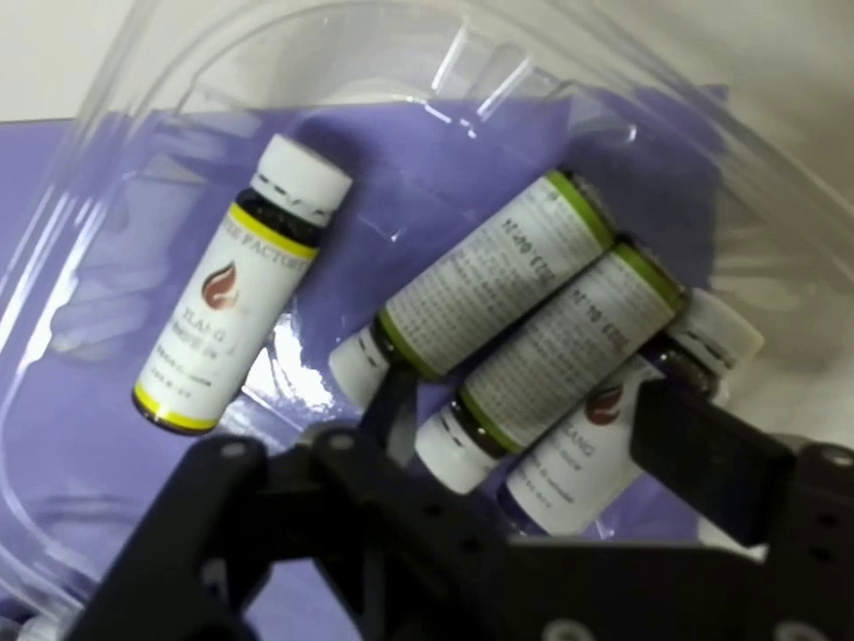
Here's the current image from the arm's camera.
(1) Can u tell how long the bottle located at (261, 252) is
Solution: 7.6 cm
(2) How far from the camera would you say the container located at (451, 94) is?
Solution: 16.8 cm
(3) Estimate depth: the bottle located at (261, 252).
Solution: 15.0 cm
